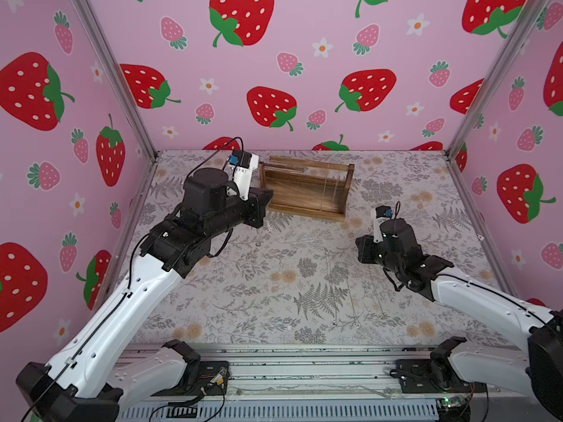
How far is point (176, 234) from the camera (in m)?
0.486
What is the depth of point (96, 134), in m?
0.926
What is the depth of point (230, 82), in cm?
105.0
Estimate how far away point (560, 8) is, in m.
0.789
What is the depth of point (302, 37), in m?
0.936
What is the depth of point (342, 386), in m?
0.746
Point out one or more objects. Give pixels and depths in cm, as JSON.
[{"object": "aluminium base rail", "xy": [270, 384], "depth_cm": 75.3}]
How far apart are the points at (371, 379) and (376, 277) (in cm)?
25.9
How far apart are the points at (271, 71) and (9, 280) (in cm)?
84.4
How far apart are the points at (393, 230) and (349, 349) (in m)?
0.371
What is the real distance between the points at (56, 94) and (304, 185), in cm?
75.7
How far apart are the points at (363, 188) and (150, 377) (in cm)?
84.4
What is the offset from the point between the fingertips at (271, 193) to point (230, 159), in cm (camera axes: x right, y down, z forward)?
-7.0, -6.5, -11.9
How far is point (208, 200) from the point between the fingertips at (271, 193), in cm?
21.4
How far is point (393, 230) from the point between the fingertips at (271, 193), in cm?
27.3
